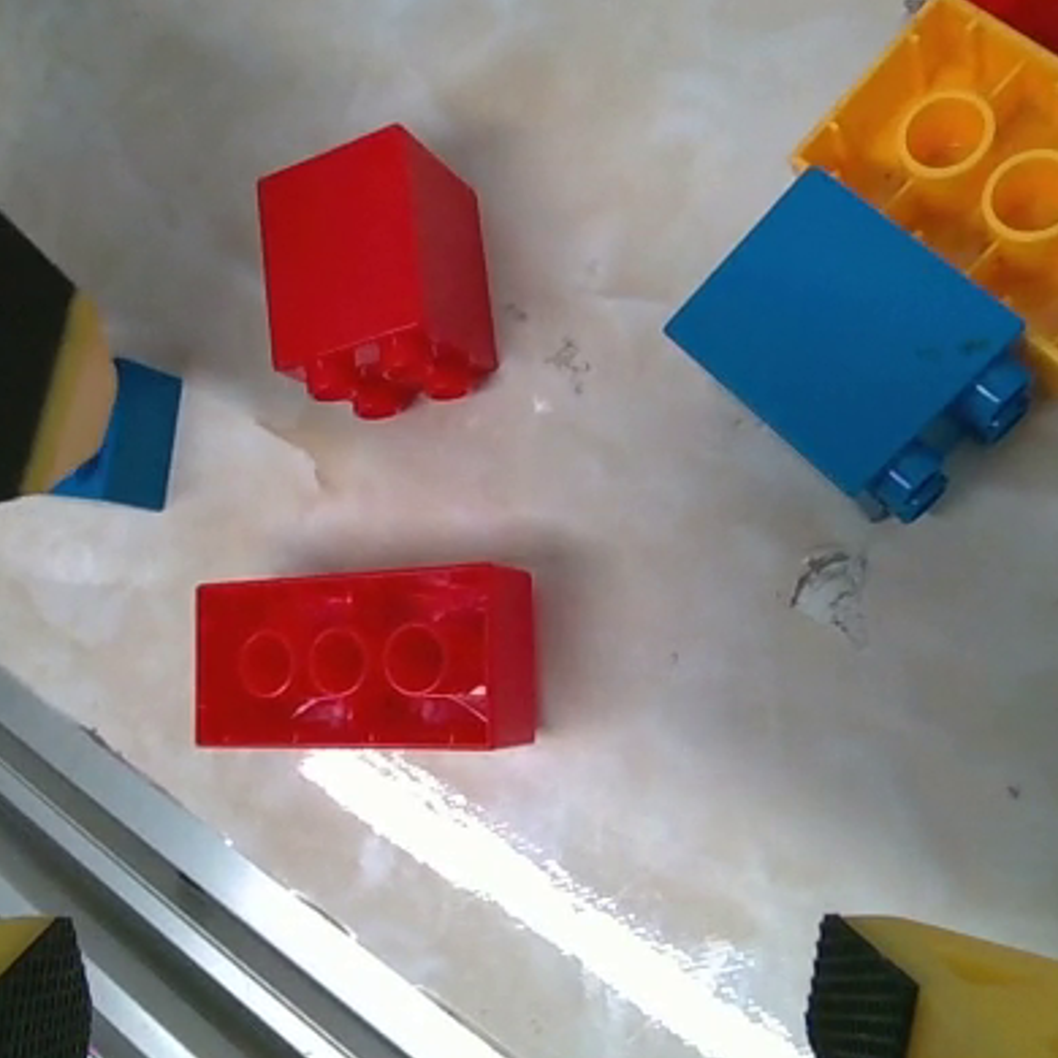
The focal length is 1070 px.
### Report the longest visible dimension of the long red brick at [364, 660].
0.067 meters.

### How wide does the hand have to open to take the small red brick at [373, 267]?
0.043 meters.

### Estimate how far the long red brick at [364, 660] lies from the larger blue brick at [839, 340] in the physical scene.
0.095 meters.

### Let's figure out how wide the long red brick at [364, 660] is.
0.031 meters.

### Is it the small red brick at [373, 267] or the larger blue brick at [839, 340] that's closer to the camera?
The larger blue brick.

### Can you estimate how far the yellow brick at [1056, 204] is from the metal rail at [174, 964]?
0.224 meters.

